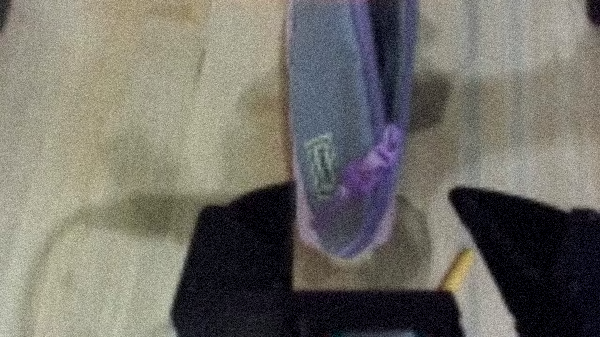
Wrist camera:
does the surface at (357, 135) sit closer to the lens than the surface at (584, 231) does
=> nope
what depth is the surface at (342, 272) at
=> 26.0 cm
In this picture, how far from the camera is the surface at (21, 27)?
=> 24.6 cm
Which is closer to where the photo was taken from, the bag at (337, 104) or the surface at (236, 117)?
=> the bag at (337, 104)
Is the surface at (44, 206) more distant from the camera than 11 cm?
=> yep
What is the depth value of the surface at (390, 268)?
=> 26.8 cm
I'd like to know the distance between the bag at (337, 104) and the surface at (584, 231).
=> 13.2 cm
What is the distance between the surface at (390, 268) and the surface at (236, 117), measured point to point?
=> 16.9 cm
